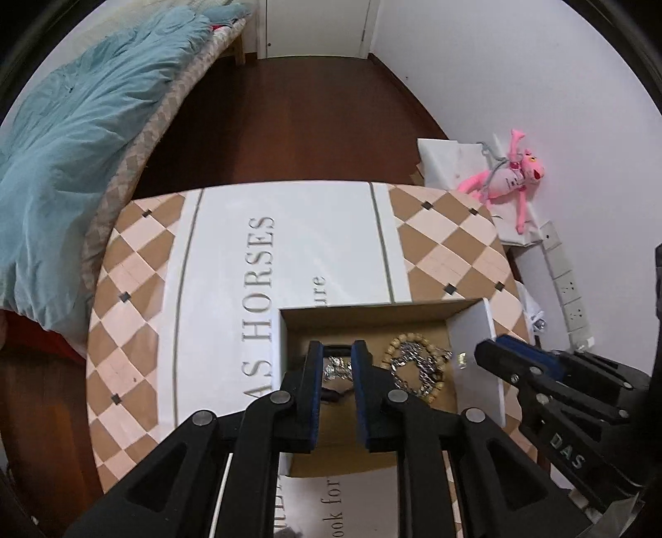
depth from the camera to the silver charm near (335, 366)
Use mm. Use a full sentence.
In this image, the depth of the silver charm near (335, 366) is roughly 226 mm.
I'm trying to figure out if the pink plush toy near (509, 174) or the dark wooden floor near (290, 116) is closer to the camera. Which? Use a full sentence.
The nearer to the camera, of the pink plush toy near (509, 174) and the dark wooden floor near (290, 116), is the pink plush toy.
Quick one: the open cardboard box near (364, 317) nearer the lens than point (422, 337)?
Yes.
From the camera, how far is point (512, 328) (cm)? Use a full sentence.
The distance from the camera to point (512, 328) is 26 cm.
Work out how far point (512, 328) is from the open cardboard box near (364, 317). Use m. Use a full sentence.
The distance separating point (512, 328) and the open cardboard box near (364, 317) is roughly 0.21 m.
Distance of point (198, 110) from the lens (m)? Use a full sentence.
The range from the camera to point (198, 110) is 1.06 m.
